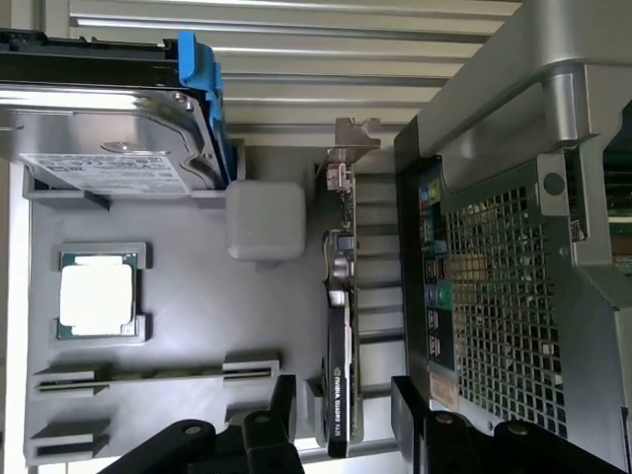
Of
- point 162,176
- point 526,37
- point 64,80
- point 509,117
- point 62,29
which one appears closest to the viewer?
point 64,80

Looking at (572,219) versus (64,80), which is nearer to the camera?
(64,80)

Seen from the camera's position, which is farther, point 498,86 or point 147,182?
point 147,182

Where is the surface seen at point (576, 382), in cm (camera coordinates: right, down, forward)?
(9.7, 5.3, 14.3)

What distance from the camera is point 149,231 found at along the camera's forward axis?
0.27 m

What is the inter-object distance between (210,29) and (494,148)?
0.739ft

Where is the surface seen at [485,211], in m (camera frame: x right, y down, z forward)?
(0.088, -0.015, 0.200)

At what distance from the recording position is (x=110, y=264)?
25.1 centimetres

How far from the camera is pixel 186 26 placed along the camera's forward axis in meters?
0.29

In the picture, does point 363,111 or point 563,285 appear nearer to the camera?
point 563,285

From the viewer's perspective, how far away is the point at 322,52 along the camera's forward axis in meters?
0.30

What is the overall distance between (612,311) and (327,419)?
0.14 metres

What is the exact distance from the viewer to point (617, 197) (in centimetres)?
30.2

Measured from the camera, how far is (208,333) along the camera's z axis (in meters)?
0.27

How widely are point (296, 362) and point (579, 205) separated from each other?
0.20m

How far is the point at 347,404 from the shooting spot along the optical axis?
19.8 cm

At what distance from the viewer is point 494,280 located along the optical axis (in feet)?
0.64

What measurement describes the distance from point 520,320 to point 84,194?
248 mm

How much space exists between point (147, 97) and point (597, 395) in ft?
0.61

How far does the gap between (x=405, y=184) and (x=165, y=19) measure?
21.7 centimetres

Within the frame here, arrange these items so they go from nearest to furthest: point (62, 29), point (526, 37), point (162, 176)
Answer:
point (526, 37), point (162, 176), point (62, 29)

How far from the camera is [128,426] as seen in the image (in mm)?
247

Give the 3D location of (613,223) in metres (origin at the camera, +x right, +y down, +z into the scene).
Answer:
(0.233, -0.014, 0.300)
